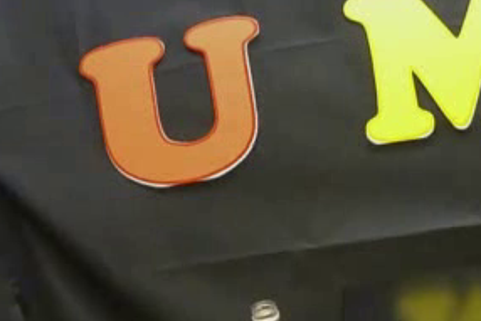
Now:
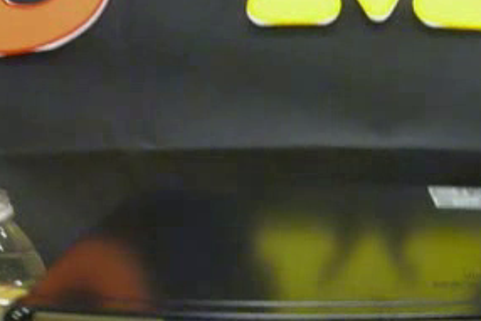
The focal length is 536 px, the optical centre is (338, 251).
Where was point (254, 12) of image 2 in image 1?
[372, 135]
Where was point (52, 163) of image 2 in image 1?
[233, 268]
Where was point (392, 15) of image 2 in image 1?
[472, 124]
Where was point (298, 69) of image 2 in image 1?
[410, 173]
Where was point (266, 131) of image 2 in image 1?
[398, 223]
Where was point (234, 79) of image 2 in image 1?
[365, 187]
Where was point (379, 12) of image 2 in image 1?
[462, 122]
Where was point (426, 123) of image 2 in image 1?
out of view
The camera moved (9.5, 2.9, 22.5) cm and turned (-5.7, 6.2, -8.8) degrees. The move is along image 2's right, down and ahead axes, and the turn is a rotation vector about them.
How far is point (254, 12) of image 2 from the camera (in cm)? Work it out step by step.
Same point in image 1: (372, 135)
Lens distortion: too large to triangulate
Depth by eye: about 53.1 cm
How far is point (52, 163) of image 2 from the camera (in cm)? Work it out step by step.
Same point in image 1: (233, 268)
Lens distortion: too large to triangulate
Depth by eye: about 56.8 cm
